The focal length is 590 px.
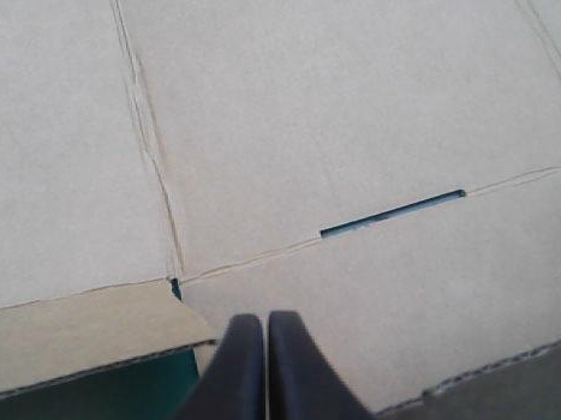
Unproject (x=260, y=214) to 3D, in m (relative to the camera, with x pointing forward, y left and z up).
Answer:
(0.227, 0.008, -0.002)

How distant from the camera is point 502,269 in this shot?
0.697 feet

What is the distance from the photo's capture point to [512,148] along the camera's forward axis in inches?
8.74

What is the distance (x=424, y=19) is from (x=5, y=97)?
17.8cm

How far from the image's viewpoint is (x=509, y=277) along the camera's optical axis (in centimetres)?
21.2

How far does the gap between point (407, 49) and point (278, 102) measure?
5.6 cm

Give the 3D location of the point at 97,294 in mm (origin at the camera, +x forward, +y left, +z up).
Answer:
(223, 69, -32)

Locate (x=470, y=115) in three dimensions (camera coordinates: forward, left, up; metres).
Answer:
(0.228, -0.072, 0.036)

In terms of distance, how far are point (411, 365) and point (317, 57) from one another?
0.409 feet

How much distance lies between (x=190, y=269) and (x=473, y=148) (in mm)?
115

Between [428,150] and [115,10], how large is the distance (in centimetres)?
14.6

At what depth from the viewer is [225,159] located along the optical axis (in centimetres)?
23.4

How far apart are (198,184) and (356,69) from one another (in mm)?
78

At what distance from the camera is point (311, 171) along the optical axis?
9.00 inches

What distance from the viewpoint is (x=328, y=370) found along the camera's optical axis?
0.306 ft

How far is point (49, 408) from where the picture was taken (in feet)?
0.701

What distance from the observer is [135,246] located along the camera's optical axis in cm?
22.8

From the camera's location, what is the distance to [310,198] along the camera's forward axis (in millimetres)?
225
